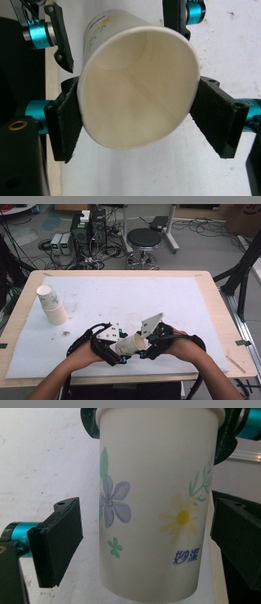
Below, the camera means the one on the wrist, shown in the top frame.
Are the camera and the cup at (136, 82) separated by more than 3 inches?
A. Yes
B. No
A
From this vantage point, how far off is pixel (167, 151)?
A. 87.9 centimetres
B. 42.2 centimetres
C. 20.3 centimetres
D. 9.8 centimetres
C
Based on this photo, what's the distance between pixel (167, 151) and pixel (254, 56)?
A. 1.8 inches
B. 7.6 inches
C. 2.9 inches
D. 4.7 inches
B
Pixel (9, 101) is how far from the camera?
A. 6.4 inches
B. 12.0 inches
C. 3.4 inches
B
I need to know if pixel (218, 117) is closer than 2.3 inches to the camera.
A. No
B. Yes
A
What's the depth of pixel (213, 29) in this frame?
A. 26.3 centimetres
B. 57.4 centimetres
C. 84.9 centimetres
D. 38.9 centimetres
A
